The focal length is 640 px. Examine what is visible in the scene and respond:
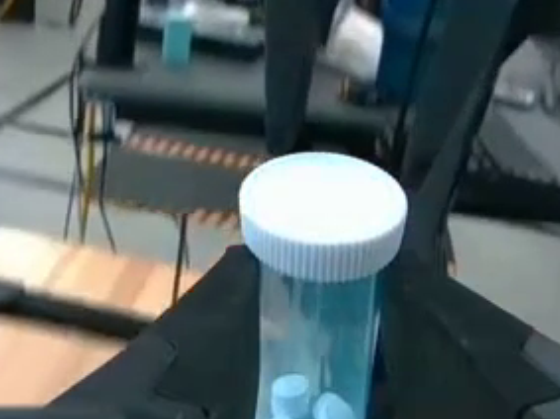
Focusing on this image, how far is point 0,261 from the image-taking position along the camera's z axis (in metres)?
0.648

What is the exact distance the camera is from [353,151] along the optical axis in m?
0.805

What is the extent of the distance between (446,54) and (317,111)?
0.680m

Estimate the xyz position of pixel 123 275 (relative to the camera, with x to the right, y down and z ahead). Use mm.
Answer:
(-162, 68, 664)

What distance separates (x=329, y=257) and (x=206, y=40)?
0.820m

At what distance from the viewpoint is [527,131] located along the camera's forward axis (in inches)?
41.03

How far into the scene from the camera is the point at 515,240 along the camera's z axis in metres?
2.561

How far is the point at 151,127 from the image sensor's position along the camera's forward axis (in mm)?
795

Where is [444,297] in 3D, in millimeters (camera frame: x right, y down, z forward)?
(21, 11, 86)

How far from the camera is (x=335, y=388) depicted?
11.0cm

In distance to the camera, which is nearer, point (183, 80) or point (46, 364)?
point (46, 364)

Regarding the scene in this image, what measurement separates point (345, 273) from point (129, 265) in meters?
0.609

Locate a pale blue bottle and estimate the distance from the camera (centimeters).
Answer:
(319, 366), 10.8 centimeters

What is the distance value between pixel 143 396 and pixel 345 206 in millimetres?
51

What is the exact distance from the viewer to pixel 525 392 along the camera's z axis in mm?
63

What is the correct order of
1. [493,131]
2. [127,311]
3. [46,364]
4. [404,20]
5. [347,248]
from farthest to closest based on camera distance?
[493,131] > [404,20] > [127,311] > [46,364] > [347,248]

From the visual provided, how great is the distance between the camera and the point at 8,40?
3.624 m

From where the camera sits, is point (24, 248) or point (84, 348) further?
point (24, 248)
